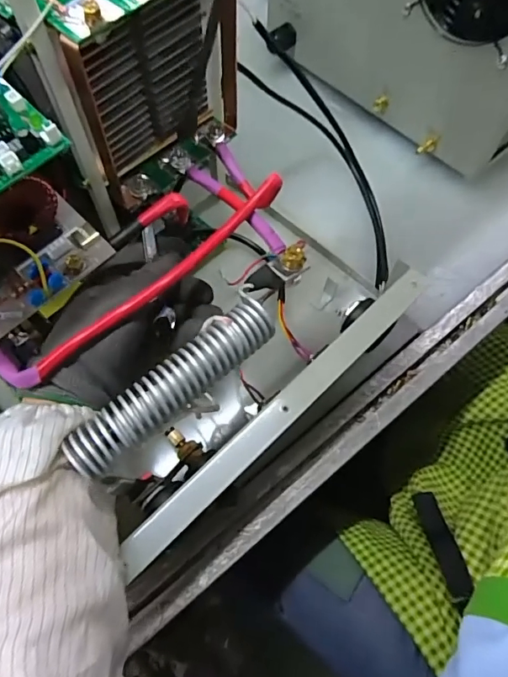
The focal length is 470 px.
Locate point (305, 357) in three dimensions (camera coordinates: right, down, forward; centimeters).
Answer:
(4.1, 1.5, 39.8)

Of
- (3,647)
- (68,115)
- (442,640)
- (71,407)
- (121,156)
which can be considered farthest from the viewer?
(442,640)

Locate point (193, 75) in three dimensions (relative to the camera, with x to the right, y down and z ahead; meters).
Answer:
(-0.049, -0.205, 0.366)

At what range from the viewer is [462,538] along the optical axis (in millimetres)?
492

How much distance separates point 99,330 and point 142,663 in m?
0.24

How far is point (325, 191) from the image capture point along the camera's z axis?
21.14 inches

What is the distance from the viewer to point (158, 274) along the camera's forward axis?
0.32m

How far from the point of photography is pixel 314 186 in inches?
21.26

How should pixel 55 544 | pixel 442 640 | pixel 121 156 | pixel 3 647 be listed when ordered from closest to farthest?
1. pixel 3 647
2. pixel 55 544
3. pixel 121 156
4. pixel 442 640

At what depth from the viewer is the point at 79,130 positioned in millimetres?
319

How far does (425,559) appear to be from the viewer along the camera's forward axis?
500 mm

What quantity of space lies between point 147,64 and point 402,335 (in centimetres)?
31.7

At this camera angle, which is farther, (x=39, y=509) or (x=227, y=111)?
(x=227, y=111)

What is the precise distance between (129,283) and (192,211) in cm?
20.3

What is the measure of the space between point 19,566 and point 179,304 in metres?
0.19

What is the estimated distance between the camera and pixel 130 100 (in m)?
0.34

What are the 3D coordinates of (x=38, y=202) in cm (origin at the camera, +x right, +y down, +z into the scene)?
(-13.7, -8.7, 28.9)

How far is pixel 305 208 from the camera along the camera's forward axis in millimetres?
536

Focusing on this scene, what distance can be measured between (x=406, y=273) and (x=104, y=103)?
0.26 meters

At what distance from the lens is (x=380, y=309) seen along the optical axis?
38.4cm

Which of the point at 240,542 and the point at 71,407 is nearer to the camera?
the point at 71,407

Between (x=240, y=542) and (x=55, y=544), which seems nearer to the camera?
(x=55, y=544)

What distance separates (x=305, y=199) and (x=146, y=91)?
0.789 feet
